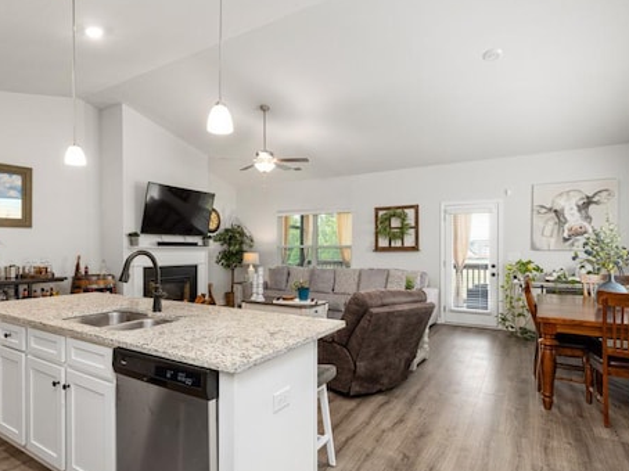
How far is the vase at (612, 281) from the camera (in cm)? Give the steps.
Edge pixels: (598, 288), (627, 291)
Actual size ≈ 24.4 cm
Size in pixels = √((627 − 598)² + (291 − 288)²) = 29 px
Focal length ≈ 400 px
Depth = focal length × actual size / size in pixels = 400 × 24.4 / 29 = 336.6 cm
